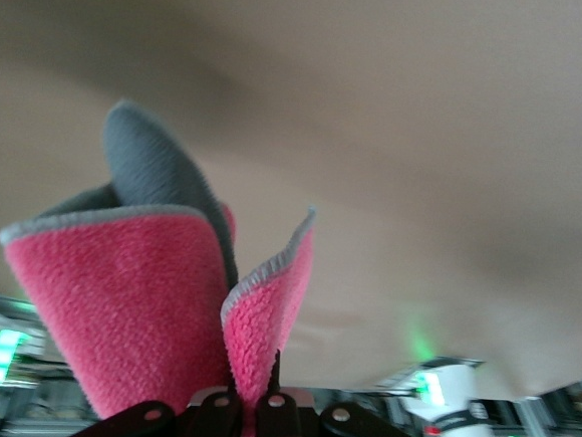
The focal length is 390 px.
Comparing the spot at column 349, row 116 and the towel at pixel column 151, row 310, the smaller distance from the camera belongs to the towel at pixel column 151, row 310.
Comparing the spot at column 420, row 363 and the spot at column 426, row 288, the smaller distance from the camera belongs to the spot at column 426, row 288.
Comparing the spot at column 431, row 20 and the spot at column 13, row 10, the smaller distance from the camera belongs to the spot at column 13, row 10.
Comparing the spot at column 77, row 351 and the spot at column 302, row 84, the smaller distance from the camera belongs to the spot at column 77, row 351.
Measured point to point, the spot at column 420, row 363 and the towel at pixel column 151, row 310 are ninety-eight centimetres apart.
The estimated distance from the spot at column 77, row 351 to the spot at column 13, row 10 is twenty-six centimetres.
